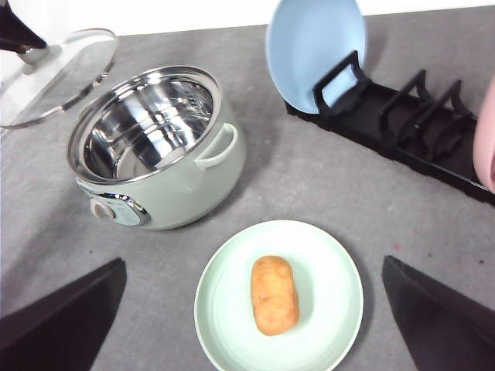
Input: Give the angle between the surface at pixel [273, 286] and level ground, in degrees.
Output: about 6 degrees
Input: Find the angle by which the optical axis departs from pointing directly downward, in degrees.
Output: about 41 degrees
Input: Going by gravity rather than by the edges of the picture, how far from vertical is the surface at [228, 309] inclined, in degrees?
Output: about 86 degrees
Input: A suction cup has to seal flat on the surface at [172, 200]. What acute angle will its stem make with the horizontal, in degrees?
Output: about 4 degrees
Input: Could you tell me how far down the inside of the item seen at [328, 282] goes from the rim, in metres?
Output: about 0.019m
